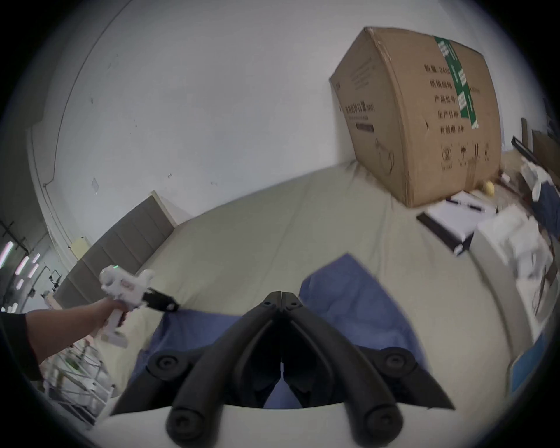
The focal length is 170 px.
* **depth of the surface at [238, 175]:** 103.0 centimeters
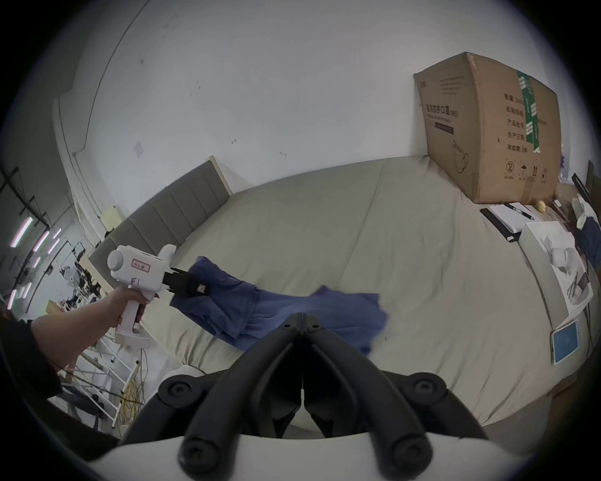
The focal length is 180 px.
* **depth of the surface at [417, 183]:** 59.7 centimeters
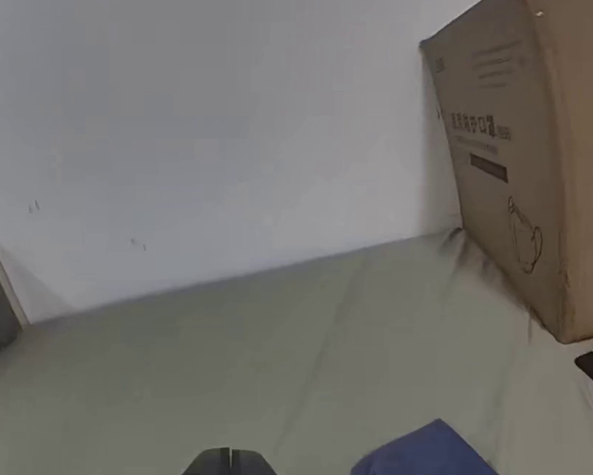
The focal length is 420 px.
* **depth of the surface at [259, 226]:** 115.3 centimeters
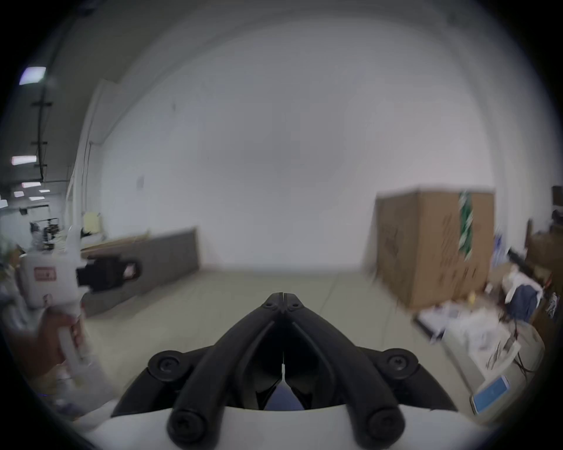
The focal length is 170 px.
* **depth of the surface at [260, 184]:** 125.6 centimeters
